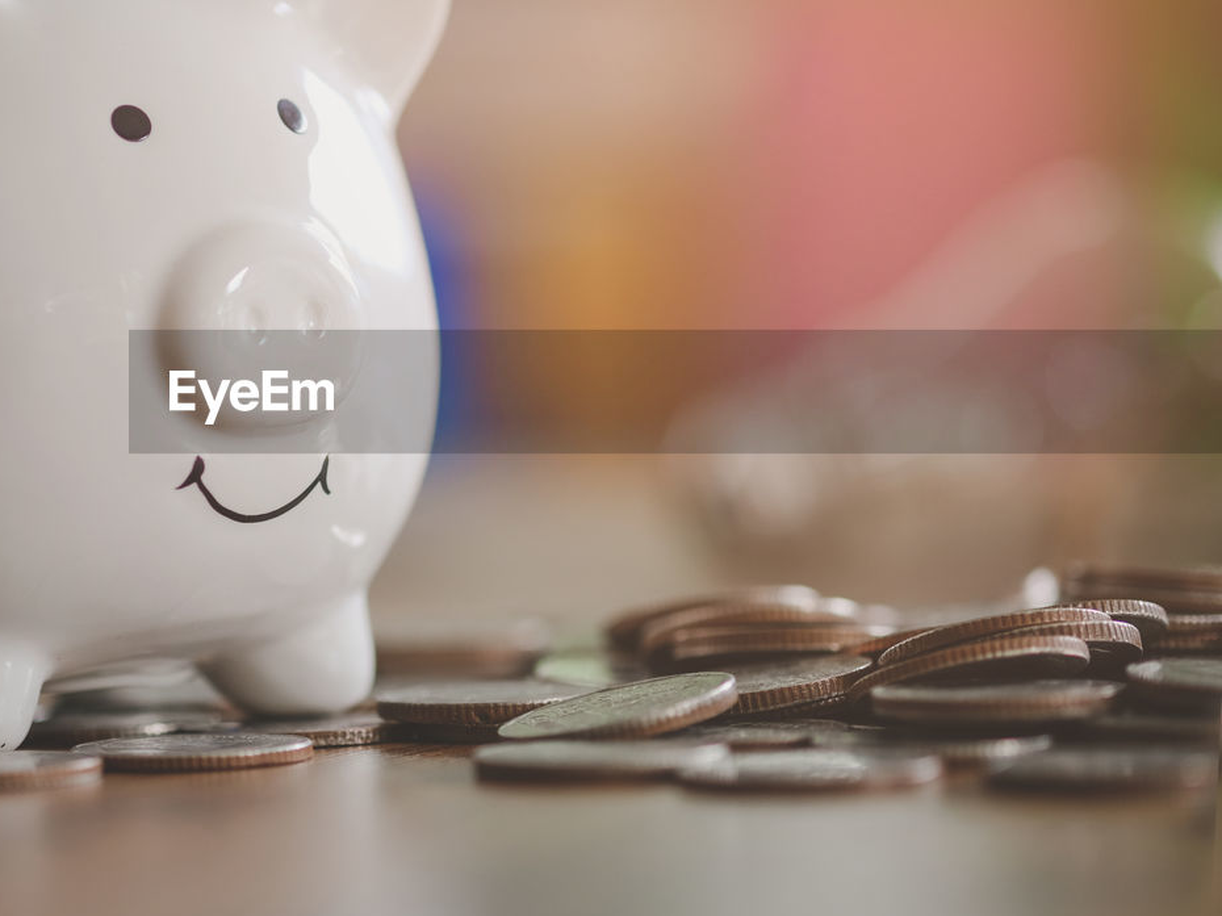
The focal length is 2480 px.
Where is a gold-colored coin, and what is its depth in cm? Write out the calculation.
Position in the image: (986, 631)
Endpoints: (878, 657), (1107, 615)
Apparent size = √((1107 − 878)² + (657 − 615)²) = 233 px
Physical size ≈ 2.3 cm
Depth = focal length × physical size ÷ apparent size = 2480 × 2.3 ÷ 233 = 24.5 cm
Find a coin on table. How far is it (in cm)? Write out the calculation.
Position in the image: (814, 772)
Endpoints: (679, 772), (941, 769)
Apparent size = √((941 − 679)² + (772 − 769)²) = 262 px
Physical size ≈ 2.3 cm
Depth = focal length × physical size ÷ apparent size = 2480 × 2.3 ÷ 262 = 21.8 cm
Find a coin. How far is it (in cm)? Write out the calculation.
Position in the image: (590, 758)
Endpoints: (476, 761), (724, 755)
Apparent size = √((724 − 476)² + (761 − 755)²) = 248 px
Physical size ≈ 2.3 cm
Depth = focal length × physical size ÷ apparent size = 2480 × 2.3 ÷ 248 = 23.0 cm
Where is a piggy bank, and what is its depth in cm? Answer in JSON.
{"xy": [0, 308], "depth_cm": 25.0}
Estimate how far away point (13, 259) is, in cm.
25.1
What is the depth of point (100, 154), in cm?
25.6
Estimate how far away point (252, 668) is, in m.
0.287
